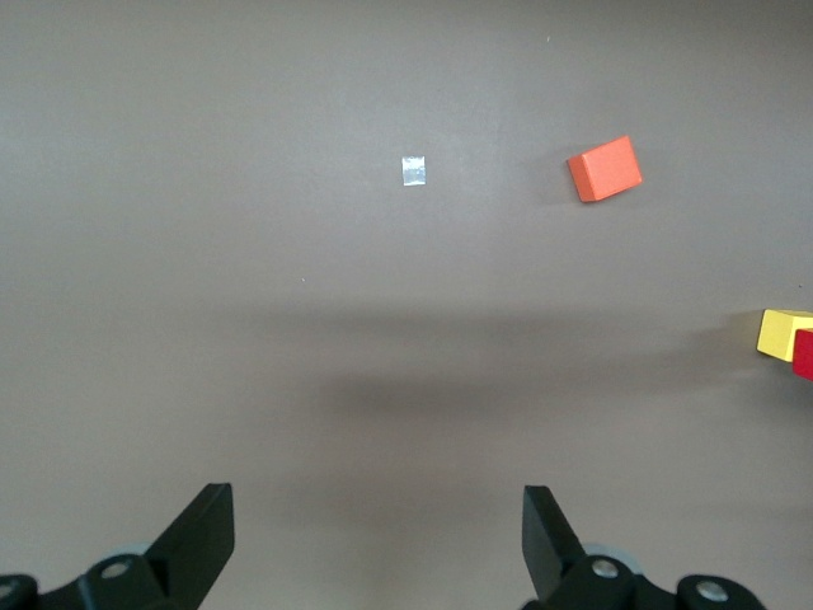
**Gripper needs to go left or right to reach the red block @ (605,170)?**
right

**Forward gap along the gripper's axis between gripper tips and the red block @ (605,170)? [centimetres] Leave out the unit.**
35

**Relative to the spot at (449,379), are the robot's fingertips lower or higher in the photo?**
lower

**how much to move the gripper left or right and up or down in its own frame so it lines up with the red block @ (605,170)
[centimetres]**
21 to the right, then 17 up

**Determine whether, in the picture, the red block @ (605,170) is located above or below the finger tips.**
above

